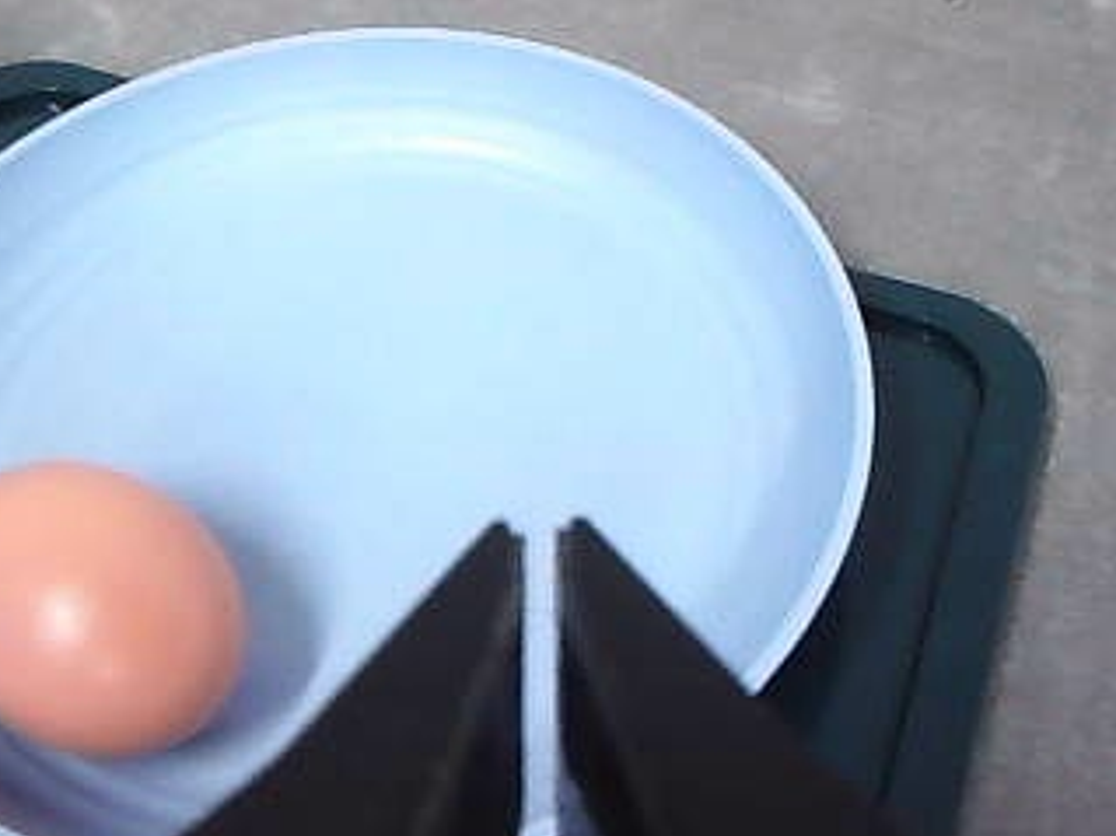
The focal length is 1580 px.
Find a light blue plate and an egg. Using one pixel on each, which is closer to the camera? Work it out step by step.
Light blue plate: at (376, 288), depth ≈ 34.4 cm
Egg: at (89, 610), depth ≈ 24.8 cm
Compare the depths: 24.8 < 34.4
Closer to the camera: egg
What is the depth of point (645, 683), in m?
0.094
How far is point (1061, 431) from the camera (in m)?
0.324
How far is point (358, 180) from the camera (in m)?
0.363
